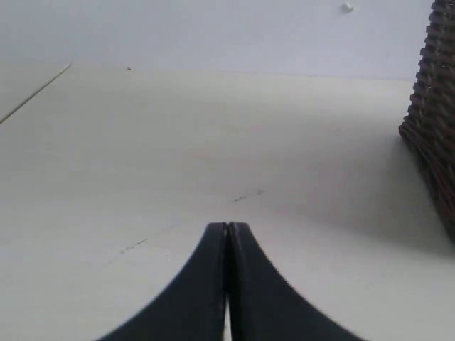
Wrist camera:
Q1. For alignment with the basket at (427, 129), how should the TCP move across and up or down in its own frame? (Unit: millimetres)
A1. 238 millimetres right, 48 millimetres down

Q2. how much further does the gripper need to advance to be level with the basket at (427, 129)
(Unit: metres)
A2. around 0.304 metres

